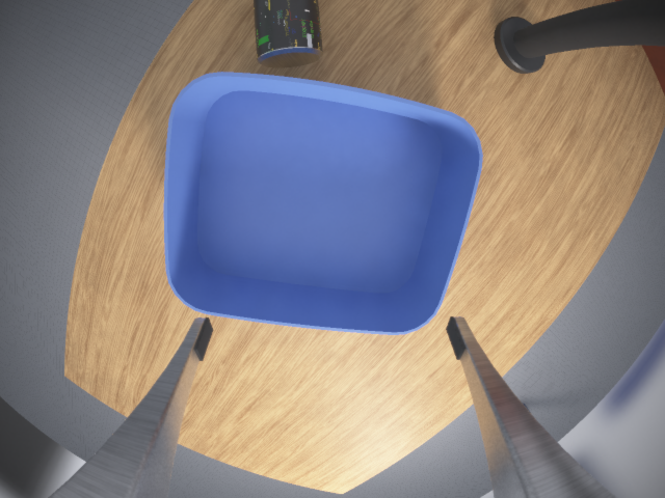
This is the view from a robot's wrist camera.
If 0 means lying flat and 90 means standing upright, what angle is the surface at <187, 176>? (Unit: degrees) 90 deg
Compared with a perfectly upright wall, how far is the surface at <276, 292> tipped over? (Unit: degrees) 0 deg
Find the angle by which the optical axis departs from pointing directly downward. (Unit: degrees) 22 deg
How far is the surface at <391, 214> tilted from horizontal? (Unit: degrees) 0 deg
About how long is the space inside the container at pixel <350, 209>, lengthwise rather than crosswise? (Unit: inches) 12.3 inches
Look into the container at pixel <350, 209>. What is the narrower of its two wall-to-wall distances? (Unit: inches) 9.9 inches
